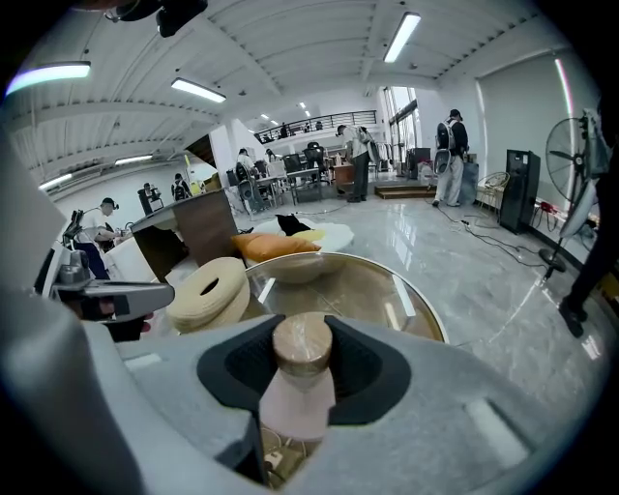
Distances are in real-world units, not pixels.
line length the point at column 336, row 259 to the point at column 260, row 185: 12 feet
line length the point at column 427, row 196 to the point at column 186, row 136: 22 feet
line length the point at column 440, row 250 to the point at column 351, row 197: 7 feet
depth reading for the point at column 427, row 196: 8 feet
